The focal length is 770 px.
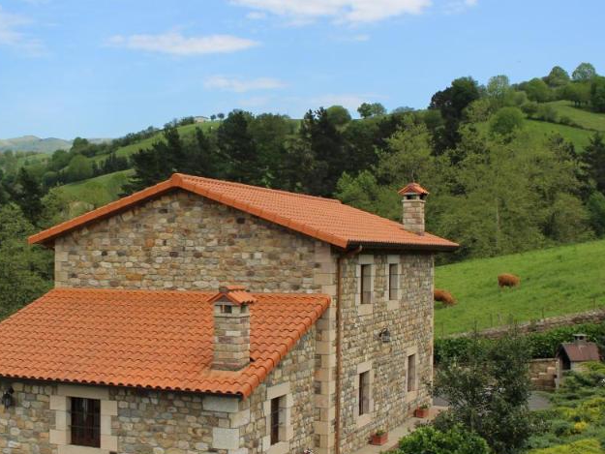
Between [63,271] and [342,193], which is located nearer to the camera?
[63,271]

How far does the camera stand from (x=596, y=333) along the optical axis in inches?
1226

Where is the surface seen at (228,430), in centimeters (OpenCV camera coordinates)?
(-138, 379, 1435)

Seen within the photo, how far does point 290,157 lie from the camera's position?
69205 mm

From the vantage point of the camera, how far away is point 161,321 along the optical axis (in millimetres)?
17047

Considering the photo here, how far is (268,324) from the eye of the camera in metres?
16.5

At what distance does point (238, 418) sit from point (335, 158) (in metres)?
57.1

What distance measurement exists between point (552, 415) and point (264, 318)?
8.90m

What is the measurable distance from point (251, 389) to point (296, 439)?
121 inches

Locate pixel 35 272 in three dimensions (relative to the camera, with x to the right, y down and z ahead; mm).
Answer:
(-16619, 2842, 46689)

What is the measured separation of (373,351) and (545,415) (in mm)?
4234

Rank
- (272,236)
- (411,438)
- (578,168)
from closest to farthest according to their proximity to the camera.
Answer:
(411,438)
(272,236)
(578,168)

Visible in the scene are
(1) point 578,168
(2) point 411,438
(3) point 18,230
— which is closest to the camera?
(2) point 411,438

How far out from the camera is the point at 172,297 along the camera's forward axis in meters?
18.0

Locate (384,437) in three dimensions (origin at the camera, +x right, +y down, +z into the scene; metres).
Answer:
(2.11, 5.47, 20.52)

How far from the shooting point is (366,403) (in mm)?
19801

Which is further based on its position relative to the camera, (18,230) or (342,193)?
(342,193)

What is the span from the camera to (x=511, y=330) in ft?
64.2

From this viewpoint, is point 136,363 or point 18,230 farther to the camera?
point 18,230

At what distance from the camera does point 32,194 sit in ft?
188

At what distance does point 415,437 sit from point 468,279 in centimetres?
3089

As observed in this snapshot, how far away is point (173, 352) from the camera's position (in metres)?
15.8

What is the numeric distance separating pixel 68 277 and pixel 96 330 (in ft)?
8.65
